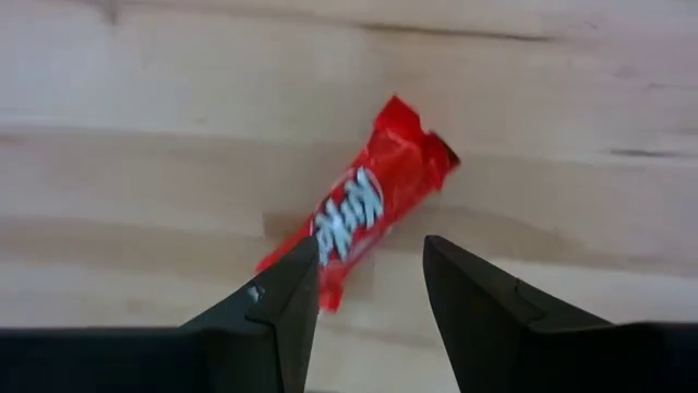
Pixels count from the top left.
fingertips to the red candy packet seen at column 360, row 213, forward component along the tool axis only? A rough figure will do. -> 2 centimeters
